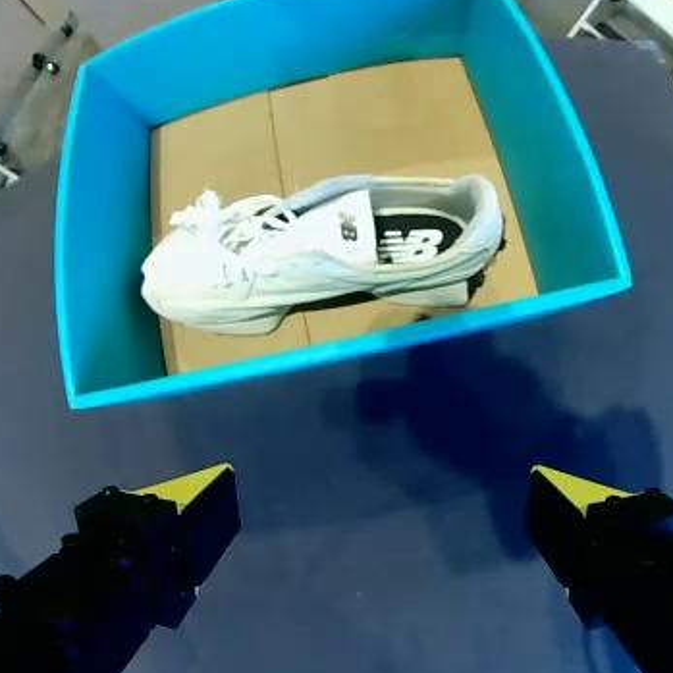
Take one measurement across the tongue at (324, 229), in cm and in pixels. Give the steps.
Actual size ≈ 5.4 cm
Edge pixels: (289, 232), (372, 226)
Apparent size = √((372 - 289)² + (232 - 226)²) = 83 px
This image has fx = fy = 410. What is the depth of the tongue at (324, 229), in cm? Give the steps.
Depth = focal length · actual size / apparent size = 410 · 5.4 / 83 = 26.7 cm
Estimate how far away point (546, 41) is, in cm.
38.1
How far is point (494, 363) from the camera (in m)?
0.350
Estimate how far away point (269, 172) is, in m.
0.360
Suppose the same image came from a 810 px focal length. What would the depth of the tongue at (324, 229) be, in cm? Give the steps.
Depth = focal length · actual size / apparent size = 810 · 5.4 / 83 = 52.7 cm
